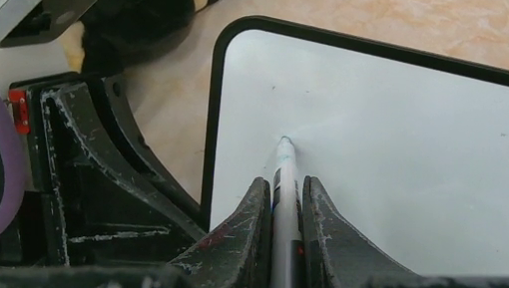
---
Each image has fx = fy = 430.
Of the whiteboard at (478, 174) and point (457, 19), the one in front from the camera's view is the whiteboard at (478, 174).
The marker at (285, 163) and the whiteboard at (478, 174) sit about 78 mm from each other.
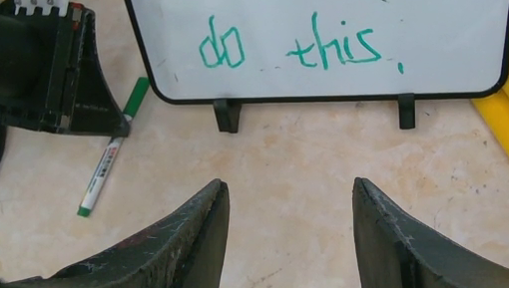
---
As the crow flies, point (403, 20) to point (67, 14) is 243 mm.
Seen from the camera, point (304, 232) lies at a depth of 351 mm.
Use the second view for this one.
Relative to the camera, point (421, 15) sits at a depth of 300 mm.
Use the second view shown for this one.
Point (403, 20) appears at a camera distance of 305 mm.
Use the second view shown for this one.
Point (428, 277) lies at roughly 66 mm from the camera.
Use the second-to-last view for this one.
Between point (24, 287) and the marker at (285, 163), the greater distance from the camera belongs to the marker at (285, 163).
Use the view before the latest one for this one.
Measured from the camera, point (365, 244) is 88 mm away.
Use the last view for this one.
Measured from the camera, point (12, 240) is 415 mm away.
